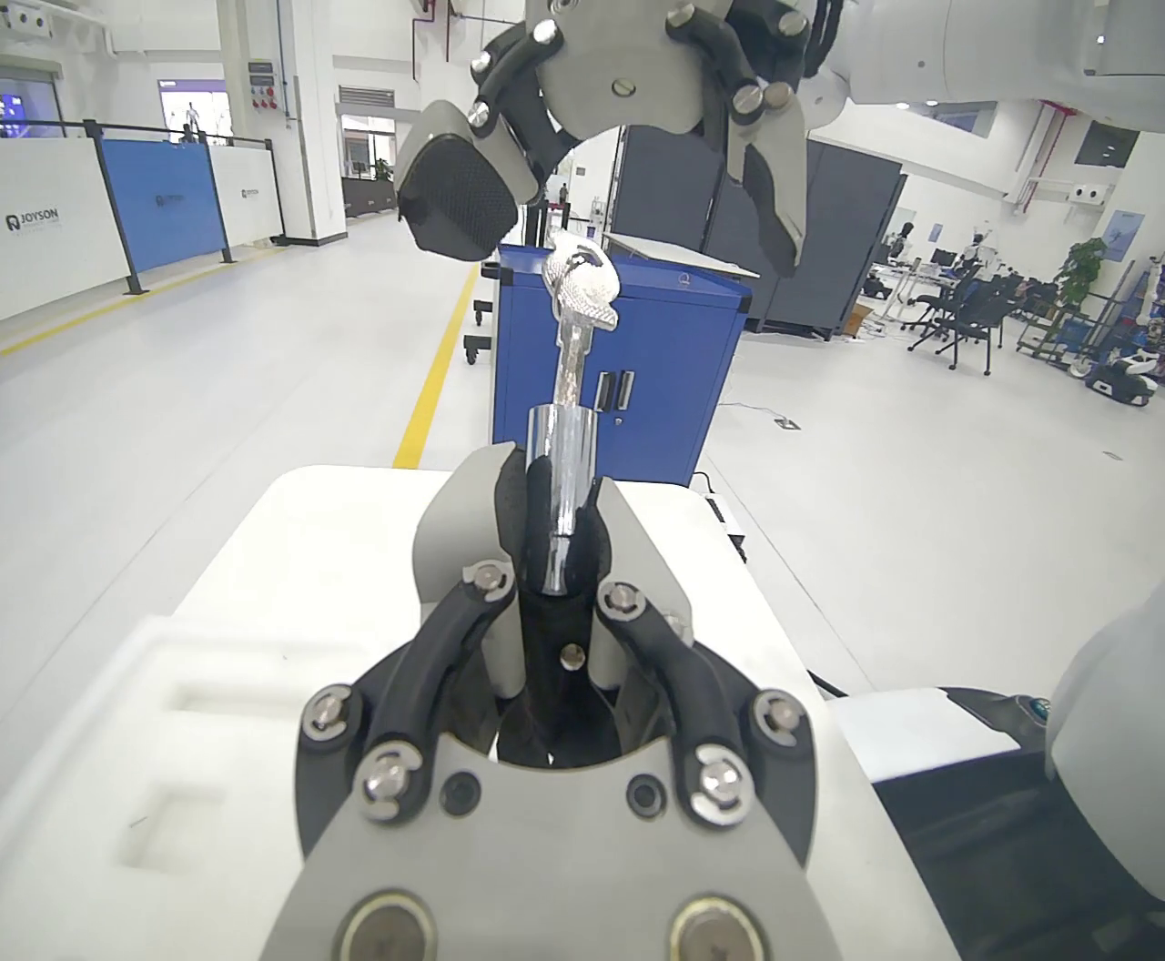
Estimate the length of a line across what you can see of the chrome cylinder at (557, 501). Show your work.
Real span ≈ 4.9 cm
Edge pixels: (553, 594), (563, 405)
Span in pixels = sqrt((563 - 553)^2 + (594 - 405)^2) = 189 px
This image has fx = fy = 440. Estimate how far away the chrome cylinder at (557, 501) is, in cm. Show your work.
Distance from the camera = focal length * real span / span in pixels = 440 * 4.9 / 189 = 11.4 cm
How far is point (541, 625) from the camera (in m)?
0.107
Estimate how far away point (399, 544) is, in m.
0.499
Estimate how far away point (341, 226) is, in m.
5.666
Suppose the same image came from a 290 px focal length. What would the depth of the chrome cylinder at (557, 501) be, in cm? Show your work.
Distance from the camera = focal length * real span / span in pixels = 290 * 4.9 / 189 = 7.5 cm
